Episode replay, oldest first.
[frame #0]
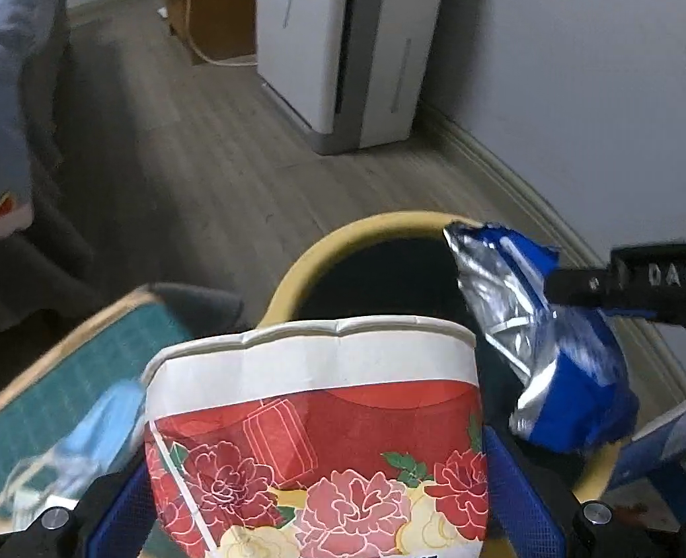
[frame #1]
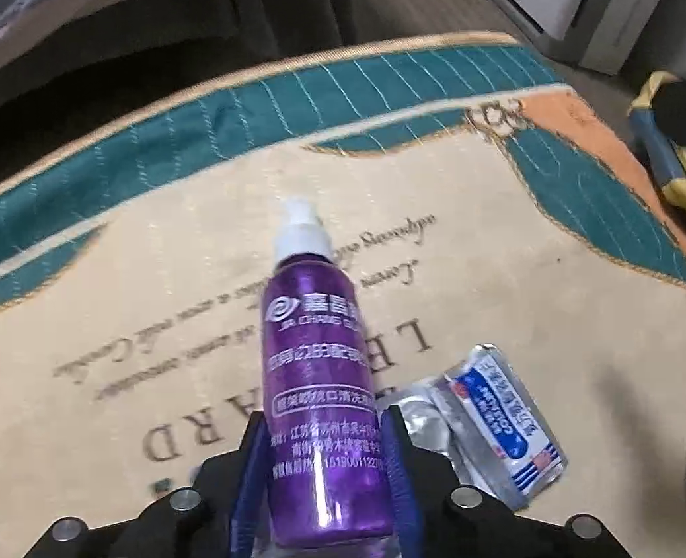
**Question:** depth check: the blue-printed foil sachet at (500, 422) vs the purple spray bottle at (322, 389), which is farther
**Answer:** the blue-printed foil sachet

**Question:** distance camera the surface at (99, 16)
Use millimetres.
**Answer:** 303 millimetres

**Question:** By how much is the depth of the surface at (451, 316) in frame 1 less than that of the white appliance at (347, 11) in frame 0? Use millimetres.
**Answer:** 433 millimetres

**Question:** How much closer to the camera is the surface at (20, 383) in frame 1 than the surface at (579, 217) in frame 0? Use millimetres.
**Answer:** 506 millimetres

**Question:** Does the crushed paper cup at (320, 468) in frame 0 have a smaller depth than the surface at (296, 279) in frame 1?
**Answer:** yes

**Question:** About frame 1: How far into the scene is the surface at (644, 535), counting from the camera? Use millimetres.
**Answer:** 113 millimetres

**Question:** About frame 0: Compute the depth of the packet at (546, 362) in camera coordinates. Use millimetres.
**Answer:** 180 millimetres

